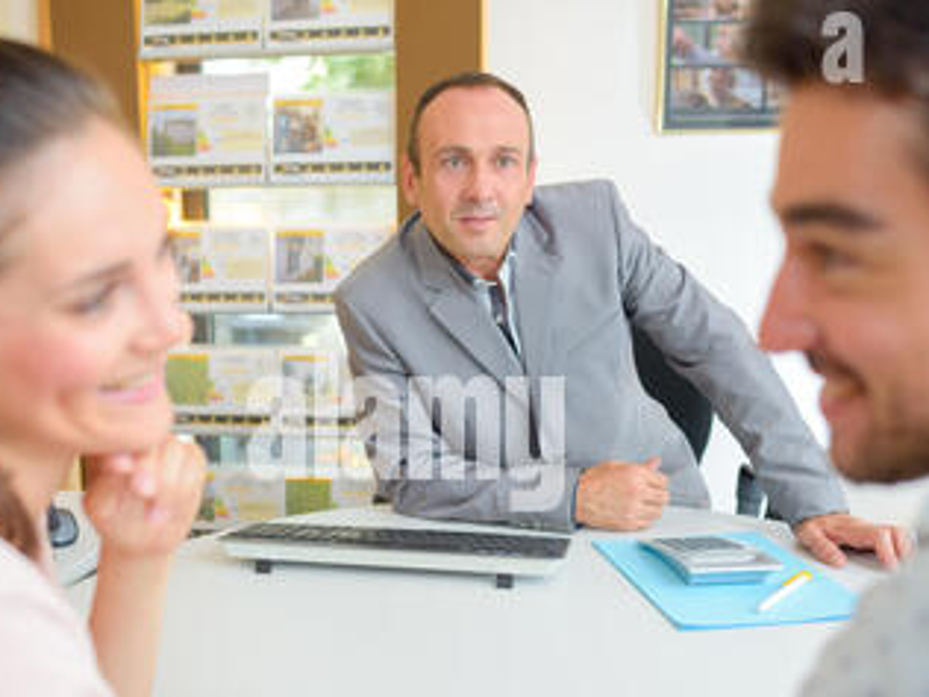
Question: Using depth, how far is the spot at pixel x=124, y=292 from the blue folder at x=730, y=595? In centimeters, please.
Answer: 80 centimeters

Question: Using depth, how far is the spot at pixel x=289, y=557 from the spot at pixel x=316, y=572? In centimeters, please.
Answer: 4 centimeters

Question: Along the optical axis, what's the offset from the spot at pixel x=921, y=274 to the spot at pixel x=289, y=557? In centimeters, please.
Answer: 68 centimeters

Question: Tell me which of the spot at pixel x=124, y=292 and the blue folder sits nearer to the lens.
Answer: The spot at pixel x=124, y=292

Question: Guess how far the spot at pixel x=316, y=572 is from the lens. In centimeters, please.
Answer: 161 centimeters

